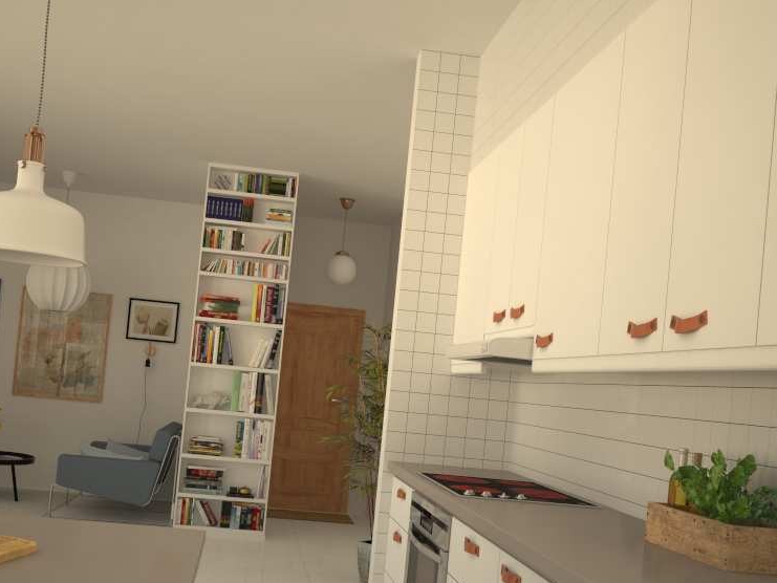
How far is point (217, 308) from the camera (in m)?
7.33
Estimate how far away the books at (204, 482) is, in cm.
732.1
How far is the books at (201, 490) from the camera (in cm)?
733.6
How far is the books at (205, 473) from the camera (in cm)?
732.7
